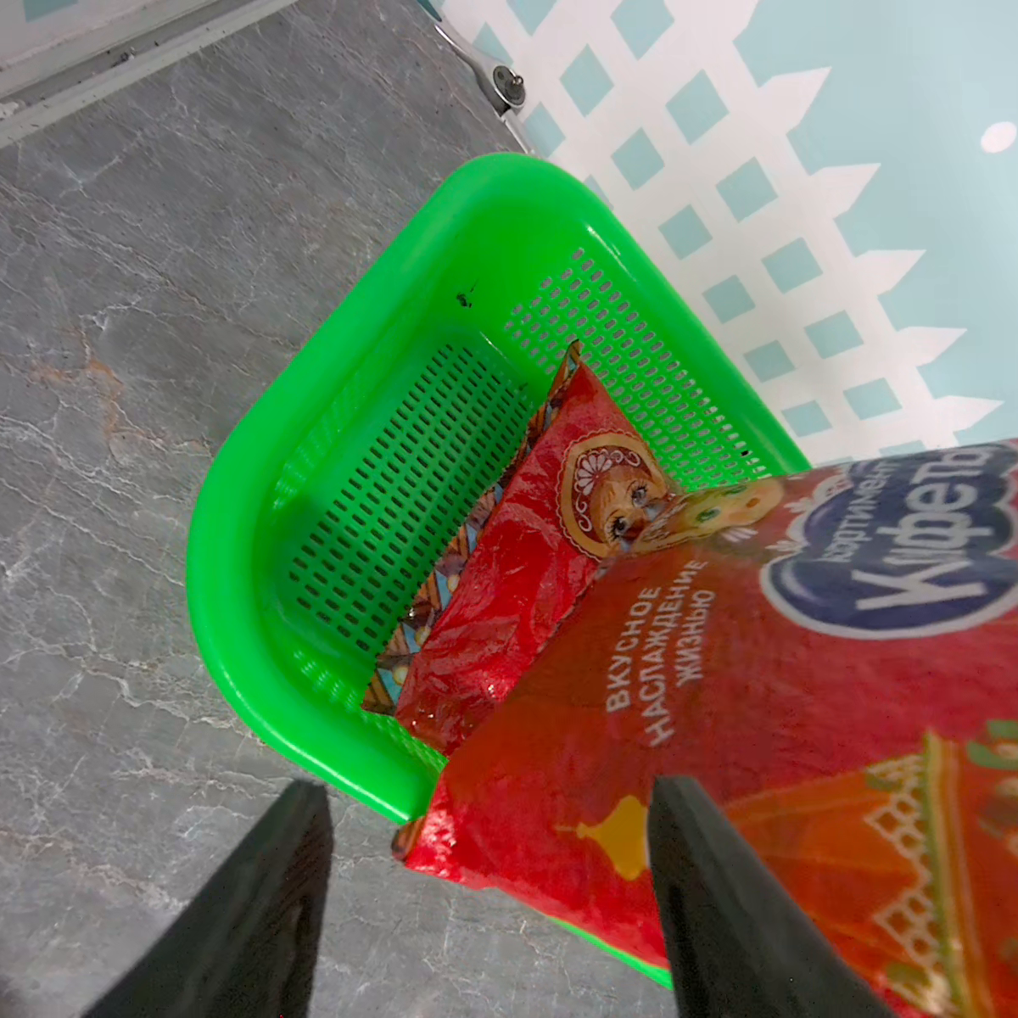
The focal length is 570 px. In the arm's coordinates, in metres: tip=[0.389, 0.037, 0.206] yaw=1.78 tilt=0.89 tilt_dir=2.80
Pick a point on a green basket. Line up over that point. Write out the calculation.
Green basket: pixel (351, 472)
Spot straight below the gripper: (481, 816)
Gap right in the picture ≈ 0.041 m, after correcting for the viewing angle (in raw pixels, the point is left of the landing spot)
Gap up in the picture ≈ 0.110 m
Picture right, in the arm's axes = (cos(yaw), sin(yaw)) = (cos(1.78), sin(1.78)) = (-0.208, 0.978)
Picture up, in the arm's axes = (-sin(yaw), cos(yaw)) = (-0.978, -0.208)
Move = gap right · picture right + gap up · picture up = 0.041 · (-0.208, 0.978) + 0.110 · (-0.978, -0.208) = (-0.116, 0.017) m
New position = tip + move = (0.389, 0.037) + (-0.116, 0.017) = (0.273, 0.054) m
Length of the move = √((-0.116)² + 0.017²) = 0.117 m
Lined up already (within 0.02 m)? 0.117 ≥ 0.02, so no
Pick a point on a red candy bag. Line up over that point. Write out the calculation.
Red candy bag: pixel (589, 485)
Spot straight below the gripper: (481, 816)
Gap right in the picture ≈ 0.160 m
Gap up in the picture ≈ 0.109 m
Picture right, in the arm's axes = (cos(yaw), sin(yaw)) = (cos(1.78), sin(1.78)) = (-0.208, 0.978)
Picture up, in the arm's axes = (-sin(yaw), cos(yaw)) = (-0.978, -0.208)
Move = gap right · picture right + gap up · picture up = 0.160 · (-0.208, 0.978) + 0.109 · (-0.978, -0.208) = (-0.140, 0.134) m
New position = tip + move = (0.389, 0.037) + (-0.140, 0.134) = (0.249, 0.171) m
Length of the move = √((-0.140)² + 0.134²) = 0.194 m
Lined up already (within 0.02 m)? 0.194 ≥ 0.02, so no
